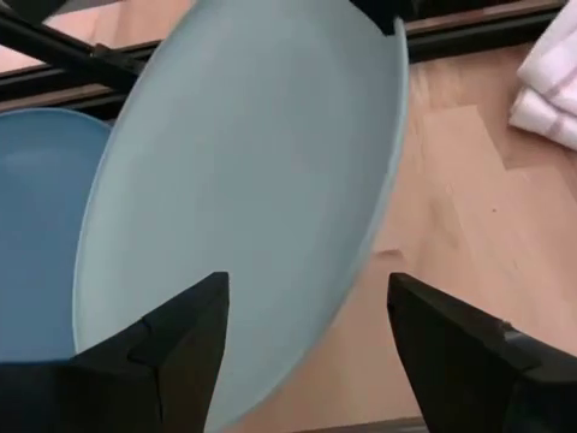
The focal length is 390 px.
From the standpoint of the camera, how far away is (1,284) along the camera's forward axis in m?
0.303

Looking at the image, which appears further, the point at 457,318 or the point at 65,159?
the point at 65,159

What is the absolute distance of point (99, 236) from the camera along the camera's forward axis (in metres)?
0.255

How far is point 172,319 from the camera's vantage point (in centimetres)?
7.4

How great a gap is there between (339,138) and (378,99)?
21 mm

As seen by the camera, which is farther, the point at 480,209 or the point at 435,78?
the point at 435,78

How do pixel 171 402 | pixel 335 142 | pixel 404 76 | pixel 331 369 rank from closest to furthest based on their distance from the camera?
pixel 171 402 < pixel 404 76 < pixel 335 142 < pixel 331 369

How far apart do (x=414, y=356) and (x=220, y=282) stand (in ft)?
0.162

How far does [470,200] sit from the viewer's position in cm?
28.2

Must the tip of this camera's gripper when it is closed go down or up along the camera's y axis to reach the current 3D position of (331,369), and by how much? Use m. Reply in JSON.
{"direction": "down", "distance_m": 0.076}

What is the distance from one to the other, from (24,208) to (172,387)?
1.146 ft

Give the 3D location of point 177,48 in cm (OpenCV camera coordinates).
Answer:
(-7.4, -11.2, 25.5)

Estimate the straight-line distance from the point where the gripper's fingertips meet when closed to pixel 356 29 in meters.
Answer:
0.102

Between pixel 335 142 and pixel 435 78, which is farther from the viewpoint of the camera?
pixel 435 78

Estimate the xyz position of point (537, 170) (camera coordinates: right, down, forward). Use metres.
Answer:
(0.180, -0.033, 0.286)

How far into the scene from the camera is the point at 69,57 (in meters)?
0.309

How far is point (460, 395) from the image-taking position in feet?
0.240

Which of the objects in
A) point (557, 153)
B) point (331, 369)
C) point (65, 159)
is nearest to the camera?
point (331, 369)

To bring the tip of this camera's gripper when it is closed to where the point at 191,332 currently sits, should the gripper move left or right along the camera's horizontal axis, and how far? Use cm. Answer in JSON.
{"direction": "left", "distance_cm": 2.4}

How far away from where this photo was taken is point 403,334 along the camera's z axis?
9.7 centimetres

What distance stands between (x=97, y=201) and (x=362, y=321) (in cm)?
19.7

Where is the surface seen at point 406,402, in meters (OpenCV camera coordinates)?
(0.069, 0.109, 0.228)

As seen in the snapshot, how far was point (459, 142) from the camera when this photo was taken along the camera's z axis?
12.03 inches

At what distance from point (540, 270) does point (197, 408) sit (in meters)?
0.252

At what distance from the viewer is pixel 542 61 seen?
11.71 inches

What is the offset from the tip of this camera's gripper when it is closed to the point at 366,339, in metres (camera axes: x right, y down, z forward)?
(0.042, 0.059, 0.138)

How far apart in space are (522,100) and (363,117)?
220 mm
